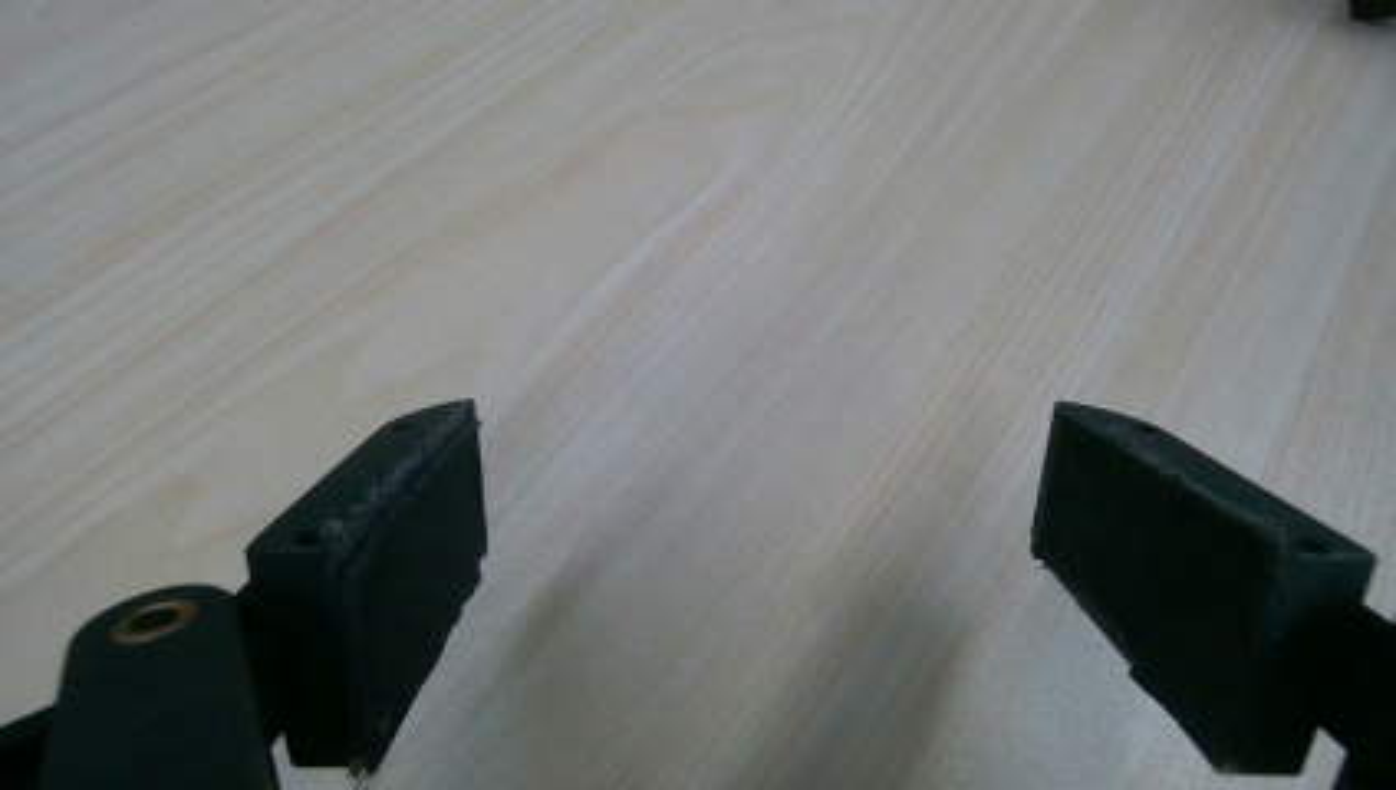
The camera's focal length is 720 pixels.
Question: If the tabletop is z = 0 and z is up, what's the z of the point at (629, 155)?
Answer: 0mm

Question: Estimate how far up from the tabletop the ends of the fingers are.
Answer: 18mm

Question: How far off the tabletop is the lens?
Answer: 120mm

